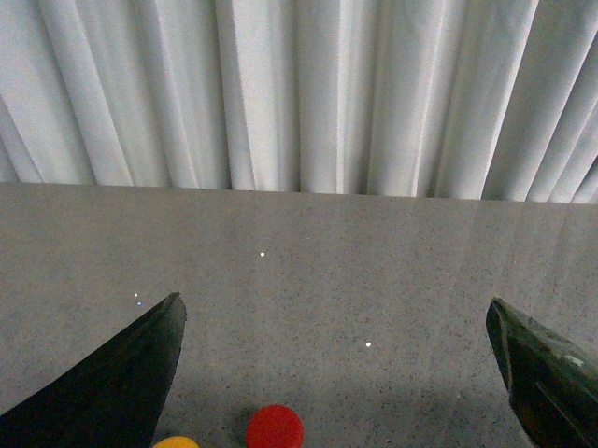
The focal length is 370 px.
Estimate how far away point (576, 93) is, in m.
0.561
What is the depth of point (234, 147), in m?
0.650
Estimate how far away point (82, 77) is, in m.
0.593
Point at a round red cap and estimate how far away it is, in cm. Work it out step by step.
Location: (273, 428)
Edges: (247, 426), (303, 426)
Size in the image = 303 − 247 = 56 px
Actual size ≈ 3.7 cm
Distance = focal length × actual size / size in the image = 370 × 3.7 / 56 = 24.4 cm
